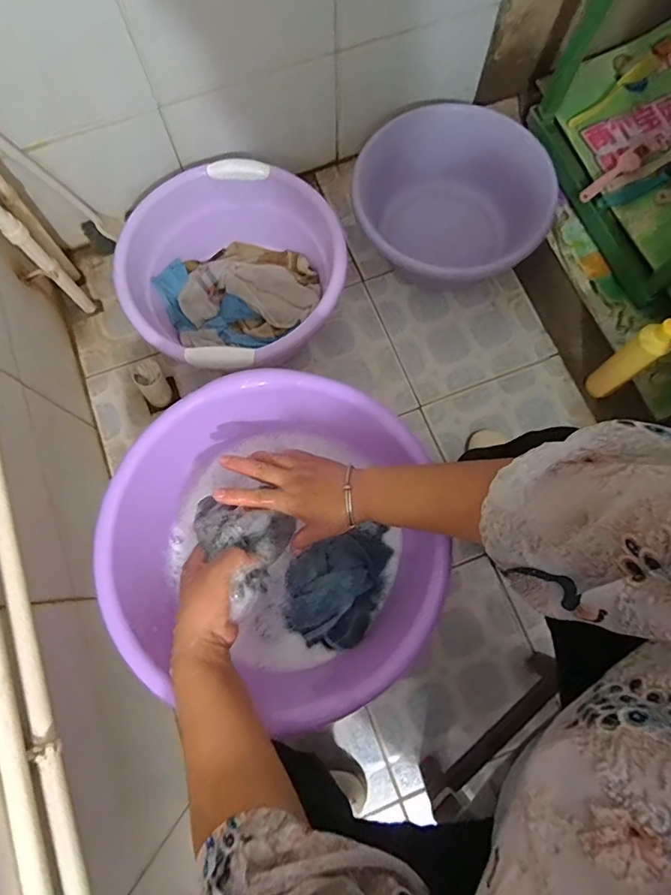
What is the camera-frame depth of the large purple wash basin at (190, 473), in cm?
58.2
